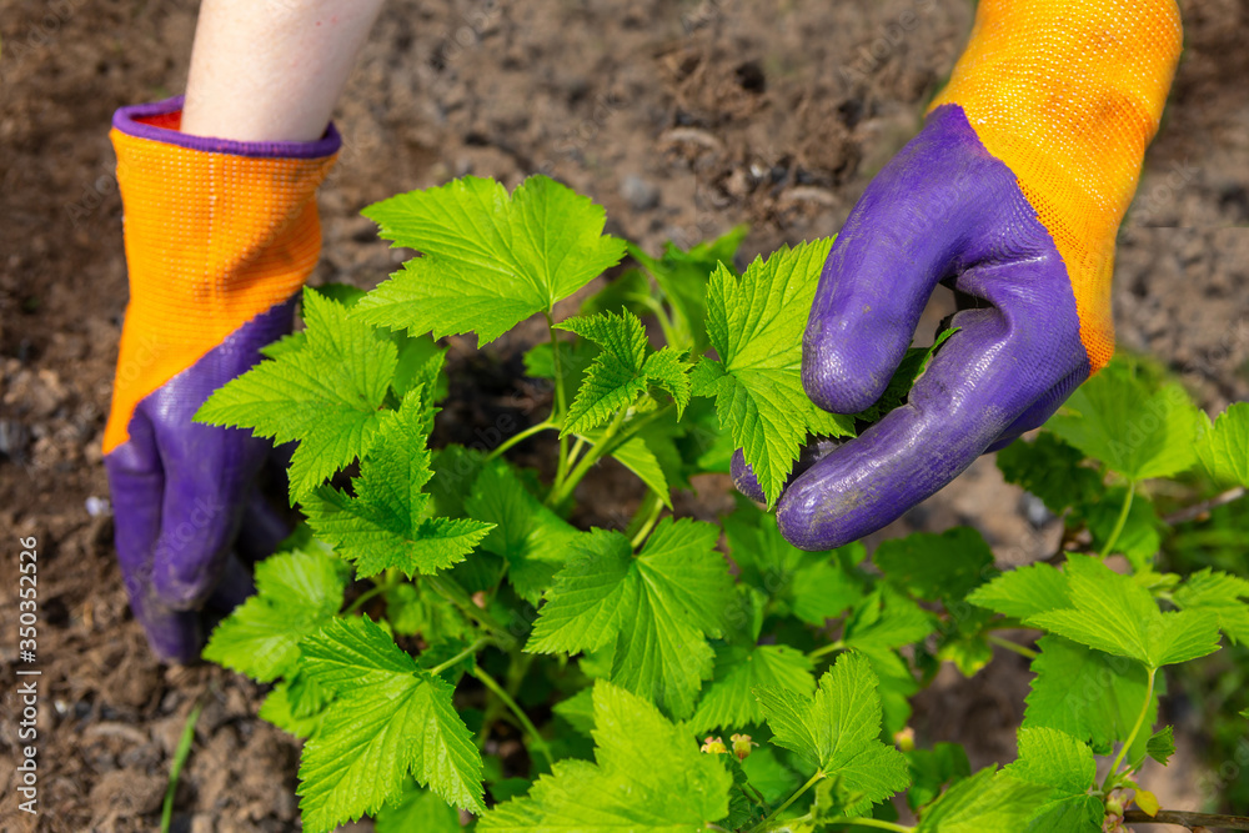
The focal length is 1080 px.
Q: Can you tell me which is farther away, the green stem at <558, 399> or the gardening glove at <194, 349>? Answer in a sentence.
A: Of the two, the green stem at <558, 399> and the gardening glove at <194, 349>, the farther is the gardening glove.
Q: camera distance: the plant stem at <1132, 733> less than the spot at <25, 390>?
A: Yes.
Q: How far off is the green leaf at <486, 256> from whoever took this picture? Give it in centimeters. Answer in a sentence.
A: From the lens, the green leaf at <486, 256> is about 38.0 cm away.
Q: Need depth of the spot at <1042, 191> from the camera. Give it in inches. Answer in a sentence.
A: Seen from the camera, the spot at <1042, 191> lies at a depth of 14.9 in.
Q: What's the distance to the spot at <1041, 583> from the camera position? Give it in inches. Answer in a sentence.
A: The range from the camera to the spot at <1041, 583> is 15.5 in.
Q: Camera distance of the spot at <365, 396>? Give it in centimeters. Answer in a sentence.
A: Measured from the camera, the spot at <365, 396> is 37.9 cm away.
